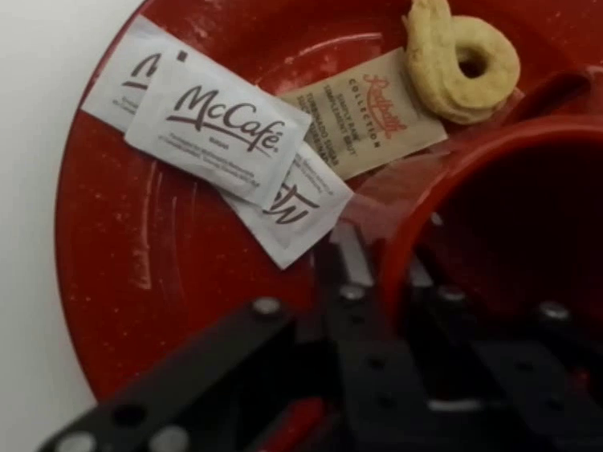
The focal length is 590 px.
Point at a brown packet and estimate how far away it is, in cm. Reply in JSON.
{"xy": [375, 126], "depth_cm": 24.9}
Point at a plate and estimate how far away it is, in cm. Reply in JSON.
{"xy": [286, 2], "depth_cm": 24.1}
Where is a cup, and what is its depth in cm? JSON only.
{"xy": [561, 210], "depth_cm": 19.4}
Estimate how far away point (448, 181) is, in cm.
13.9
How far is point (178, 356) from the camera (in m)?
0.105
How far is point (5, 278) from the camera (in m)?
0.244
